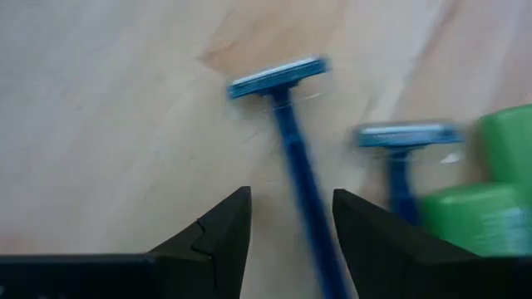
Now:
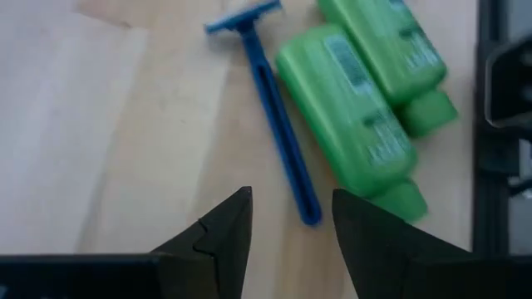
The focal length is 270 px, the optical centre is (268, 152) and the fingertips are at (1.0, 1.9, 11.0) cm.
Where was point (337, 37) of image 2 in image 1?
[513, 211]
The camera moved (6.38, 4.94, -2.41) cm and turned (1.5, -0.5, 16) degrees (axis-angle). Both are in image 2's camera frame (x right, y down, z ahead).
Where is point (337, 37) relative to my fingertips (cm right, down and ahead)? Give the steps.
Same point in image 1: (513, 211)
Lens distortion: small
Corrected for the turn = (513, 211) rotated by (-1.5, 0.5, -16) degrees = (526, 148)
Parallax in x = 526 - 337 = 189 px
Pixels from centre = 526 - 268 = 258 px
Depth = (focal length × move right - pixels from centre × move ahead) / parallax = (270 × 6.38 - 258 × (-2.41)) / 189 = (1722.6 - (-621.78)) / 189 = 2344.38 / 189 = 12.4 cm
Right of the camera = (x - centre x) × depth / focal length = (337 - 268) × 12.4 / 270 = 3.2 cm
Down from the camera = (y - centre y) × depth / focal length = (37 - 152) × 12.4 / 270 = -5.3 cm
From the fingertips = (right, down, depth) - fingertips = (3.2, -5.3, 12.4) - (1.0, 1.9, 11.0) = (2.2, -7.2, 1.4) cm
Would closing now pinch that exact spot? no
